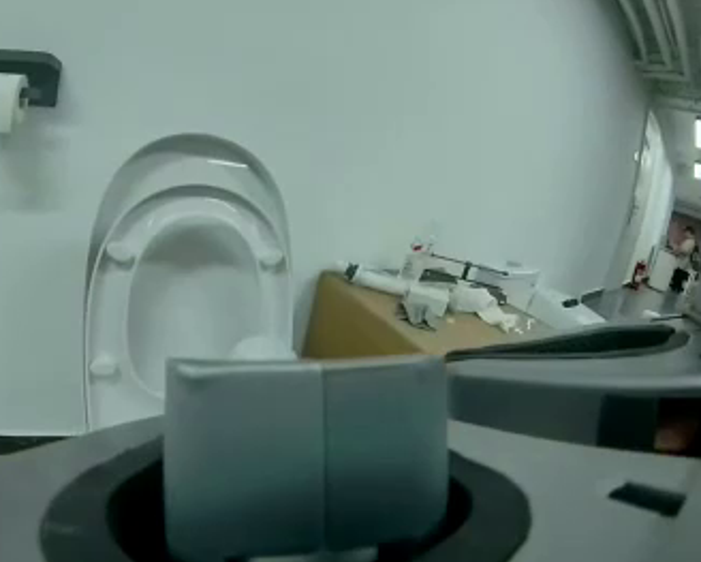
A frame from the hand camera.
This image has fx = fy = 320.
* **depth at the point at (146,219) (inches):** 16
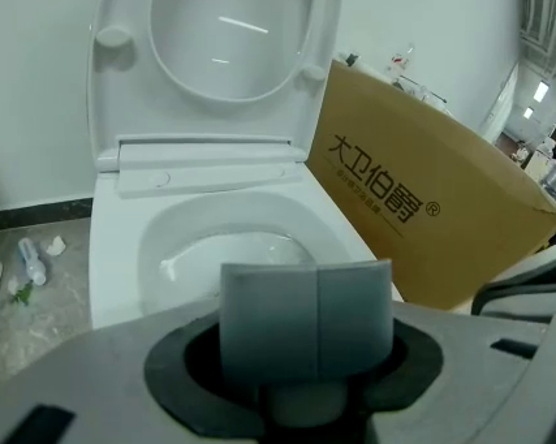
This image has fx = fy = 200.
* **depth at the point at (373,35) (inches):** 19
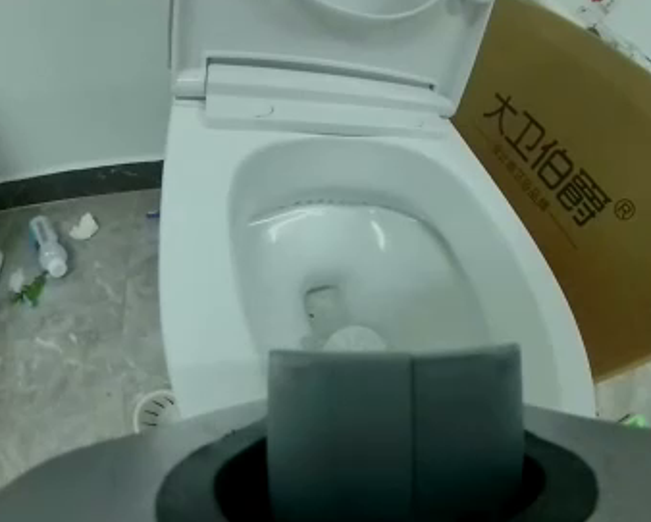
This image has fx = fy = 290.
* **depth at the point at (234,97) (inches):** 11
